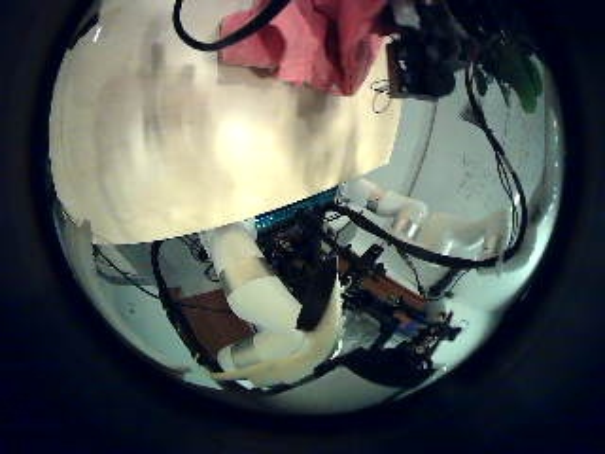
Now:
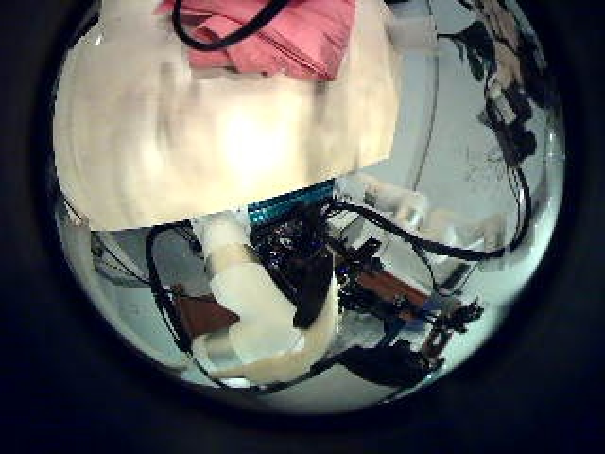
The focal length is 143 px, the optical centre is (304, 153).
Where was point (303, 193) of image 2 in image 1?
[308, 200]
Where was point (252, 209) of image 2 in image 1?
[258, 216]
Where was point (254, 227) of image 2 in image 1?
[258, 234]
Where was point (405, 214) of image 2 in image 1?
[403, 225]
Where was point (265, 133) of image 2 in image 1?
[278, 145]
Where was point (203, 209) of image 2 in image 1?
[212, 221]
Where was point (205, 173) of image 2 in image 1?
[215, 187]
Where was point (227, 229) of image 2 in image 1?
[239, 242]
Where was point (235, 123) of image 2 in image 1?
[248, 136]
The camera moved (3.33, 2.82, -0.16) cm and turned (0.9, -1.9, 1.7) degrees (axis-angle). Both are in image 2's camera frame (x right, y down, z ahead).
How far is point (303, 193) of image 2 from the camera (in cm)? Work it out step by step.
Match in image 1: (308, 200)
Lens distortion: small
With the camera's turn undone = (308, 200) rotated by (-0.9, 1.9, -1.7) degrees = (314, 202)
Shift in x = 314 - 303 = 11 px
Pixels from centre = 314 - 304 = 10 px
Depth = (focal length * move right - pixels from centre * move ahead) / shift = (143 * 3.33 - 10 * (-0.16)) / 11 = (476.19 - (-1.6)) / 11 = 477.79 / 11 = 43.4 cm
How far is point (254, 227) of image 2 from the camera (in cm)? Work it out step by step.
Match in image 1: (258, 234)
Lens distortion: too large to triangulate
Estimated depth ≈ 36.3 cm
